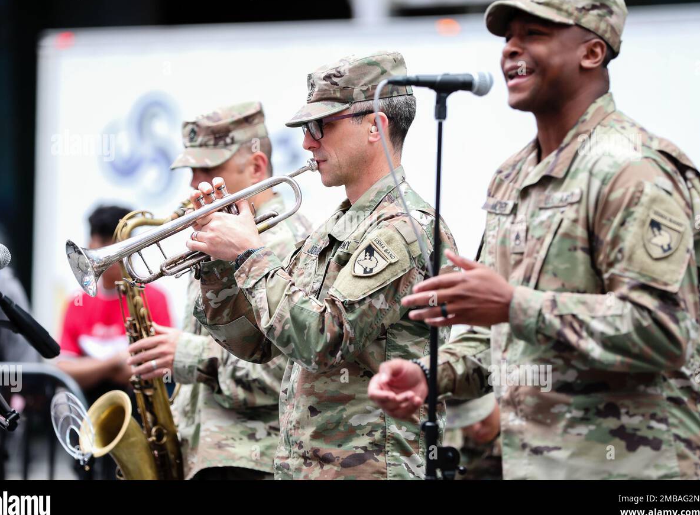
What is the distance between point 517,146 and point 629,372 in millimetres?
4006

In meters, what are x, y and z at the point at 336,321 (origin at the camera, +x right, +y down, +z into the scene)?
(-0.05, 0.22, 3.35)

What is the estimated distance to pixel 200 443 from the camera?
462cm

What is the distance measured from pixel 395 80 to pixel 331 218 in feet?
2.99

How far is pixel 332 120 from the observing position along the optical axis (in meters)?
3.77

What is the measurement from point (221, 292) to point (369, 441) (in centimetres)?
84

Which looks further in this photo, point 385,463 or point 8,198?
point 8,198

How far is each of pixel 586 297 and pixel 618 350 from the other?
0.18m

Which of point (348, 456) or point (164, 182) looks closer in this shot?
point (348, 456)

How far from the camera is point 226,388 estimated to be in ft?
14.9

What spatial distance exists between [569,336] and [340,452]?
3.50 feet

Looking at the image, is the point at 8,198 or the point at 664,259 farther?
the point at 8,198

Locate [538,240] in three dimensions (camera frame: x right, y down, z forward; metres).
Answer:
(0.59, -0.05, 3.06)

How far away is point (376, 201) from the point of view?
3.75m

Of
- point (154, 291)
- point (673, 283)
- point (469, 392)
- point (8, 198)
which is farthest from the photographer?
point (8, 198)

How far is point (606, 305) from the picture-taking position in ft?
9.26

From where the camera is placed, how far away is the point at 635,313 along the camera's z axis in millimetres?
2765

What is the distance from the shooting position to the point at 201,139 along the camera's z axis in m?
5.14

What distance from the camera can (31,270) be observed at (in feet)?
26.1

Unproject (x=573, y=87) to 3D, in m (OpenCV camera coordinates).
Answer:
(0.72, -0.55, 3.15)

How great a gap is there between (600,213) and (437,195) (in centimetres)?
50

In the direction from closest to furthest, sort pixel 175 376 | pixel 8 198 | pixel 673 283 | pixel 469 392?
pixel 673 283
pixel 469 392
pixel 175 376
pixel 8 198
